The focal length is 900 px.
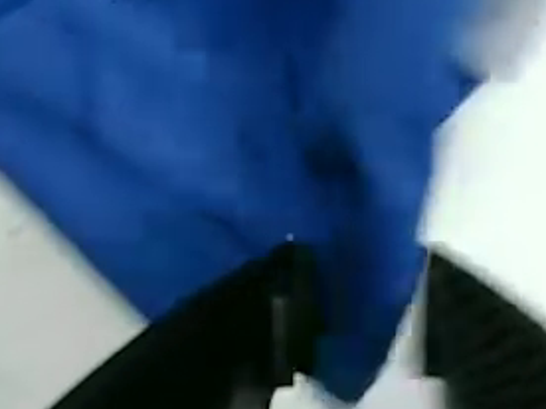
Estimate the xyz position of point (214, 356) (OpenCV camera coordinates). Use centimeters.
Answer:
(-0.7, 1.8, 10.9)

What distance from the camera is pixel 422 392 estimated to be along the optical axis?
0.165m

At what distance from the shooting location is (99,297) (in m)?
0.161

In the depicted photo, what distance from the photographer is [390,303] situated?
13.0 centimetres

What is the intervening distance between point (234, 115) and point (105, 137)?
0.064 feet

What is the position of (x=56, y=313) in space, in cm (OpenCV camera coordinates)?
(-3.8, 1.9, 16.3)

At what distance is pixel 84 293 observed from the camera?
0.526 feet

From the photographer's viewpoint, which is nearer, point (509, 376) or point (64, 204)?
point (509, 376)

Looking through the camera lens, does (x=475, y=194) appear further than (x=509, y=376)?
Yes

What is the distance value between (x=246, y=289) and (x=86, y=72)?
0.041 metres

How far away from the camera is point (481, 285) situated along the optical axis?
12.5cm

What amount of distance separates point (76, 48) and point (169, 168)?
0.022 metres

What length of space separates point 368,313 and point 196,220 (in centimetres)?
3.1

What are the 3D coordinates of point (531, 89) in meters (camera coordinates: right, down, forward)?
(0.040, -0.017, 0.135)

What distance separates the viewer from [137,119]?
0.136 metres

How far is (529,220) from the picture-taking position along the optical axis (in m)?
0.146

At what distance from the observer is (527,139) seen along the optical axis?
13.9 cm

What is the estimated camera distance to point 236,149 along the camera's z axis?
137 mm

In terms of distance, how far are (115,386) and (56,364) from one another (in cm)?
6.8

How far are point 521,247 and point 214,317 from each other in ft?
0.193

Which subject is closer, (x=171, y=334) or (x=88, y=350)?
(x=171, y=334)
